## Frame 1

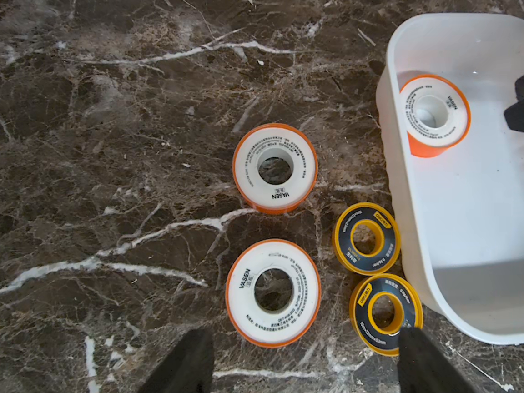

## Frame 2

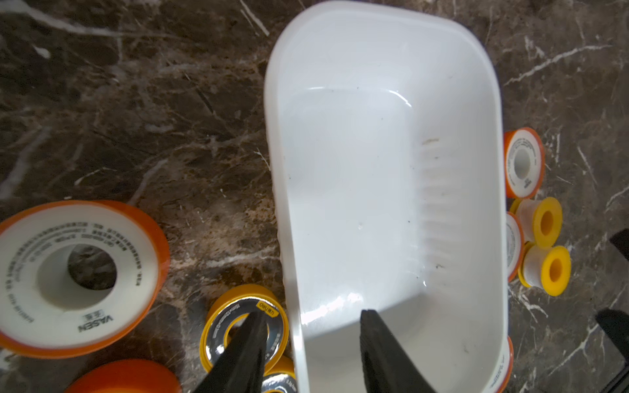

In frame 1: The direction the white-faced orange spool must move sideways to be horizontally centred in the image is left.
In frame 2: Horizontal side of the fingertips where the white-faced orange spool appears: left
